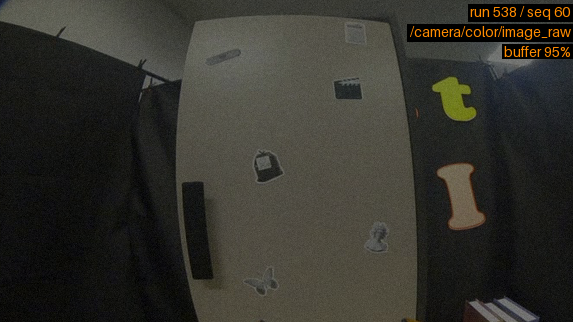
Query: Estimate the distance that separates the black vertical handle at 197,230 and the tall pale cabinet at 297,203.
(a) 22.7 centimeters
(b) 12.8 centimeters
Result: b
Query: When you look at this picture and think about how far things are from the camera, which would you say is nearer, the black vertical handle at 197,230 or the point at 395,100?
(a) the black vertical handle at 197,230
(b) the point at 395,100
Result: a
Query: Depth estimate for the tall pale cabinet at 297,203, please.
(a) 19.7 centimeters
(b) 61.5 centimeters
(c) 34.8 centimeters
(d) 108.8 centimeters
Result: c
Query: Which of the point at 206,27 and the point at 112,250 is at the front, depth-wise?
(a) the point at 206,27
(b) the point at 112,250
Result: a
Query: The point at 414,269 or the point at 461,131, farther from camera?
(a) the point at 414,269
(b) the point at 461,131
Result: b
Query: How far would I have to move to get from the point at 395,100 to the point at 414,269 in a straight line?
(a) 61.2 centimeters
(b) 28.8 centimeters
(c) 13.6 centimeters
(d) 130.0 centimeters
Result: b
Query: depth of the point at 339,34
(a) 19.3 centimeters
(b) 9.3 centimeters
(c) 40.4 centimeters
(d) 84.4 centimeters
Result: c
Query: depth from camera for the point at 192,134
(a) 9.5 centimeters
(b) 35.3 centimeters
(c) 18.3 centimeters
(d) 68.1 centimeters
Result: b
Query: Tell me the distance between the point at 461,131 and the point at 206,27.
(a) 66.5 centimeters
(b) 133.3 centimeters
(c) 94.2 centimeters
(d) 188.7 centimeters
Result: c
